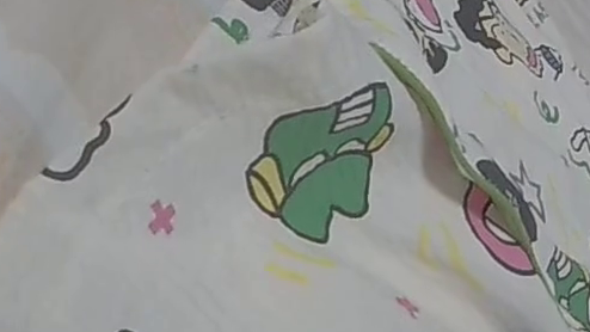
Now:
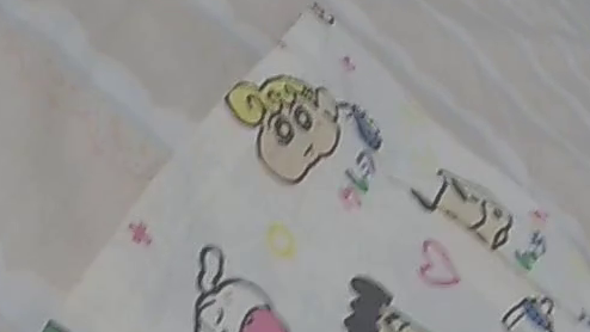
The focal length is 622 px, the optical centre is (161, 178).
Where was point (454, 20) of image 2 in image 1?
out of view
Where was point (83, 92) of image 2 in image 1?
out of view
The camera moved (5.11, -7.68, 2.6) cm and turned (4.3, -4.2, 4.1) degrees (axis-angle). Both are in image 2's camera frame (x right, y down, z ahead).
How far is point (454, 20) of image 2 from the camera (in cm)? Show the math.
Same point in image 1: out of view, so can't triangulate
Estimated depth: about 37.4 cm
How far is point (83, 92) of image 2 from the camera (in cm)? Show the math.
Same point in image 1: out of view, so can't triangulate
Estimated depth: about 19.5 cm
